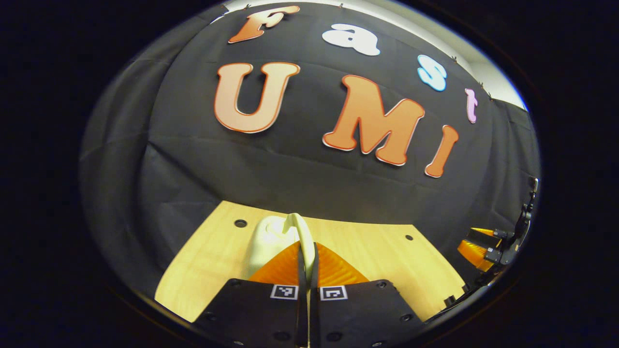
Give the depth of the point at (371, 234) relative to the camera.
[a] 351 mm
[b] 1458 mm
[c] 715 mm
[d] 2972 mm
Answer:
c
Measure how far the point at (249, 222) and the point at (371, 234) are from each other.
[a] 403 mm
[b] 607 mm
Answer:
b
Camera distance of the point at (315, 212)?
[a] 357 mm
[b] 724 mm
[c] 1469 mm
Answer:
b
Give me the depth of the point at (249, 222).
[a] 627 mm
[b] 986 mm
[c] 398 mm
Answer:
a
